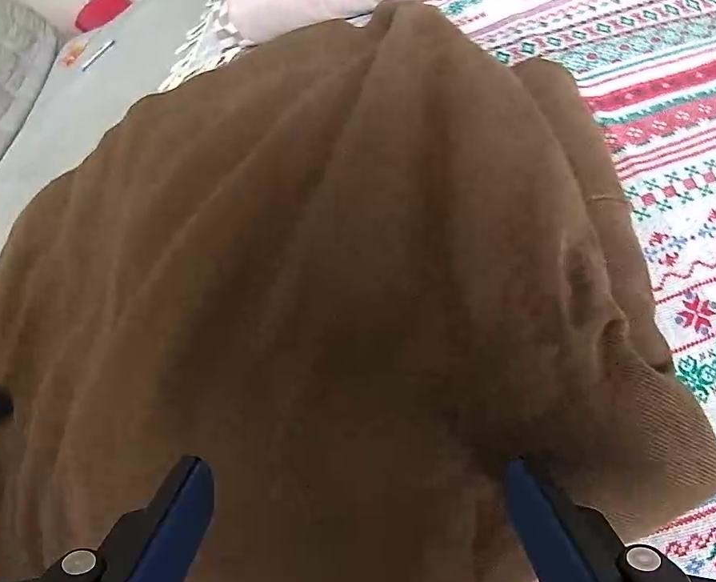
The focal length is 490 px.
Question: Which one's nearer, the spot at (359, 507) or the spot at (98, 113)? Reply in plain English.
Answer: Between the spot at (359, 507) and the spot at (98, 113), the one closer to the camera is the spot at (359, 507).

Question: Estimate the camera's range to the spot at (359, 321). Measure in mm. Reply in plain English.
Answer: The camera is separated from the spot at (359, 321) by 181 millimeters.

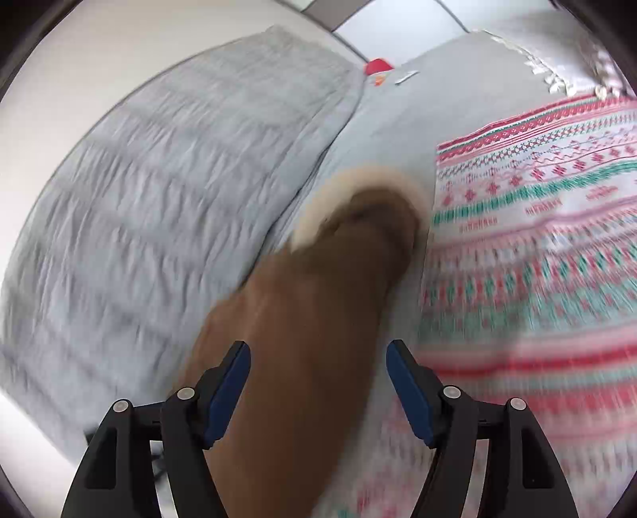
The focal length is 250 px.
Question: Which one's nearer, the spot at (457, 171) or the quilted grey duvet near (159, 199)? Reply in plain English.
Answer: Between the spot at (457, 171) and the quilted grey duvet near (159, 199), the one closer to the camera is the spot at (457, 171).

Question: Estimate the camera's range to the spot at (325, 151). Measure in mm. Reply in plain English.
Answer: The camera is separated from the spot at (325, 151) by 586 millimeters.

